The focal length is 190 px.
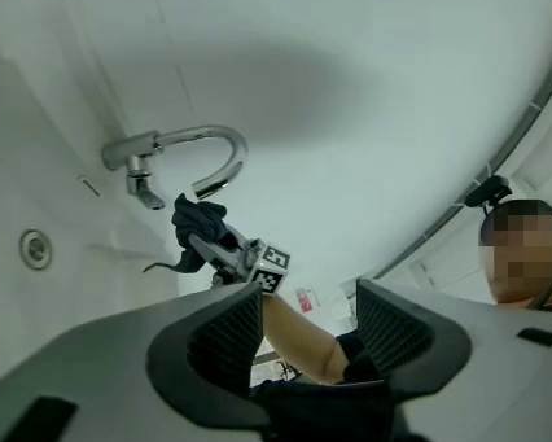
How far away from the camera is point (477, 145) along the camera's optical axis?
671mm

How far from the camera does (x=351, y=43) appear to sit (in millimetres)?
249

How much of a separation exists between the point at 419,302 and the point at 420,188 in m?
1.117

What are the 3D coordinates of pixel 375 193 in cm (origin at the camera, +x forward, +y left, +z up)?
(76.6, -42.7, 11.0)

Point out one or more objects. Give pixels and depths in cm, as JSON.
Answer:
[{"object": "dark cloth", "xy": [197, 211], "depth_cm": 33.6}, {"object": "faucet", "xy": [210, 136], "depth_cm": 29.5}]

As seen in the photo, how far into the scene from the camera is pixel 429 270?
223.8cm

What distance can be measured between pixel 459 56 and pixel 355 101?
35.6 cm

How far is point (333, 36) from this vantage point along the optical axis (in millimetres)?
238

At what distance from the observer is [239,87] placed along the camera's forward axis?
0.300 metres

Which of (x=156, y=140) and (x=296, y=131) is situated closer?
(x=156, y=140)

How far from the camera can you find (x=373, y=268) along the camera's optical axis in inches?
111.37

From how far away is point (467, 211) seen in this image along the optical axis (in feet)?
4.140

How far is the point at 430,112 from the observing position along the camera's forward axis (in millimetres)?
426

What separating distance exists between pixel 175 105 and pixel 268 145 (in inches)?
8.35

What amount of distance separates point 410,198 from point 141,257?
1219 mm

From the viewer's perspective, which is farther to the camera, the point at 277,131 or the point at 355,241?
the point at 355,241

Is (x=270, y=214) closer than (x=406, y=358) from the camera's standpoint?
No

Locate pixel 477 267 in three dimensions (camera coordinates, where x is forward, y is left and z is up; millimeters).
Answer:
(1433, -2090, -609)
